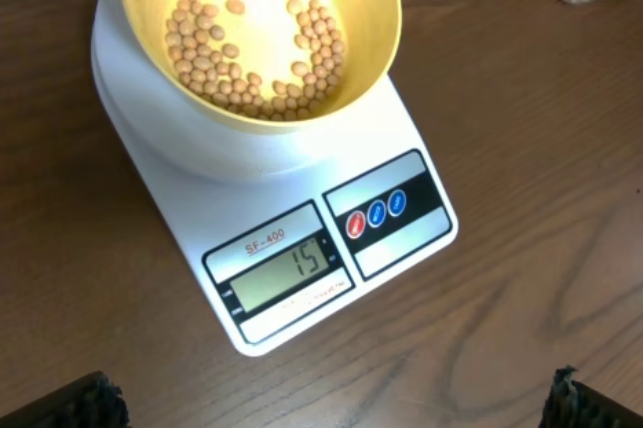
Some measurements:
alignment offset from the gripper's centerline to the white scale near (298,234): Left by 2.1 cm / down by 2.8 cm
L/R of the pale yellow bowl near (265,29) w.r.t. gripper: Left
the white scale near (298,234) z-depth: 24.2 cm
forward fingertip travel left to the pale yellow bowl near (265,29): 18.1 cm
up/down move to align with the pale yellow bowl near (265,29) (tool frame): Up by 7.2 cm
